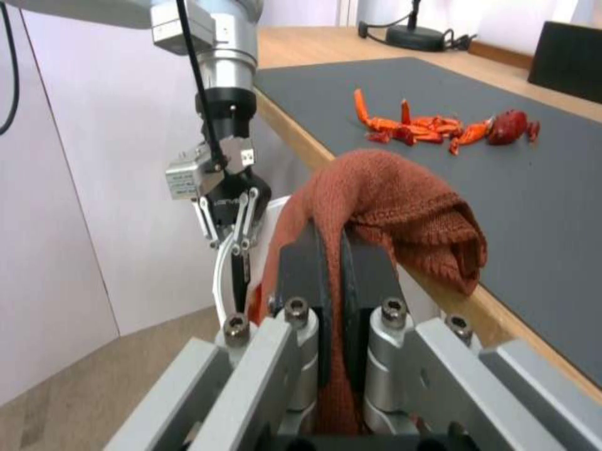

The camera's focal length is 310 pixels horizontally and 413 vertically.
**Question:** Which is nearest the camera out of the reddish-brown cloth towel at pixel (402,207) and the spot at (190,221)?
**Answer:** The reddish-brown cloth towel at pixel (402,207) is closest.

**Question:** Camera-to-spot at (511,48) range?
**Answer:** Looks like 70.1cm.

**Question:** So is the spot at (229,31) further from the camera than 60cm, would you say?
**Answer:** no

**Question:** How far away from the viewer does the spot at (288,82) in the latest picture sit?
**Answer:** That's 46.7cm.

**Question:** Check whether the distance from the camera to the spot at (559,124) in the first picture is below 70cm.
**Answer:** yes

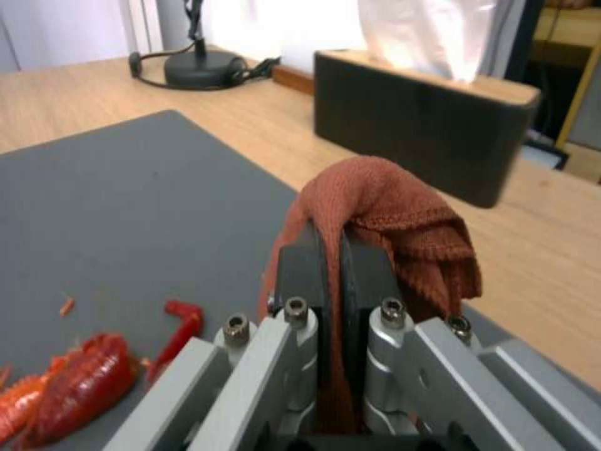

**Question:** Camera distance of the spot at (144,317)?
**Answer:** Depth: 19.6cm.

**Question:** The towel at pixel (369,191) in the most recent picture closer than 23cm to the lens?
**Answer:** yes

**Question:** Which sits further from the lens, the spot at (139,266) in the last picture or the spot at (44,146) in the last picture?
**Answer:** Probably the spot at (44,146) in the last picture.

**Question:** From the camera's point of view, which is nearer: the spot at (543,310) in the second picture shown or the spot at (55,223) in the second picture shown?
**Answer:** The spot at (543,310) in the second picture shown sits closer.

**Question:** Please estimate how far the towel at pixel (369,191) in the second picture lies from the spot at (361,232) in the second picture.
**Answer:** Roughly 1.4cm.

